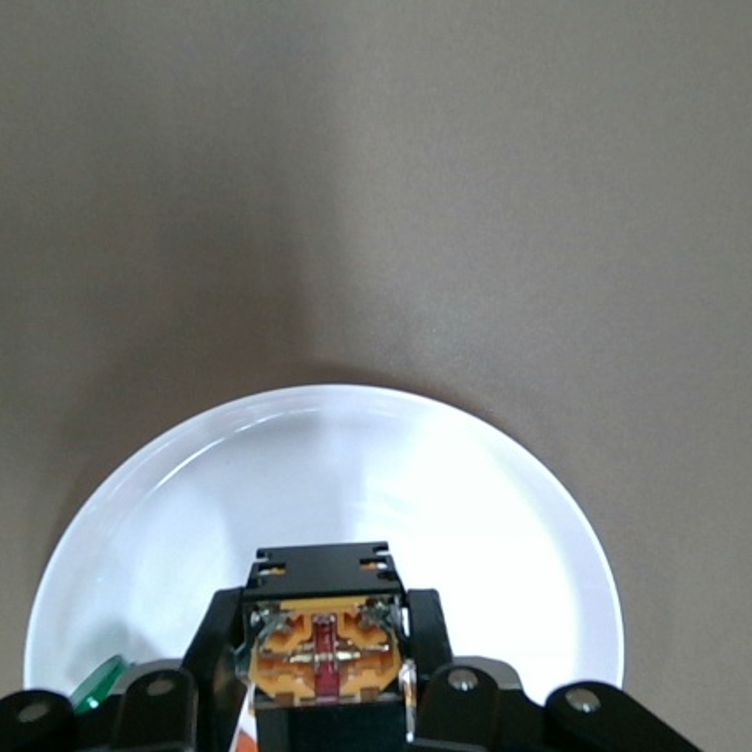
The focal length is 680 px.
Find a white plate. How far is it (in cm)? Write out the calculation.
Location: (306, 462)
Edges: (64, 535), (600, 545)
Size in pixels = sqrt((600 - 64)^2 + (545 - 535)^2) = 536 px
Real size: about 16.3 cm
Distance from the camera = focal length * real size / size in pixels = 680 * 16.3 / 536 = 20.7 cm
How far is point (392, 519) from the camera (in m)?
0.217
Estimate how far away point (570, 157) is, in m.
0.211
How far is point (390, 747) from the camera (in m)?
0.138
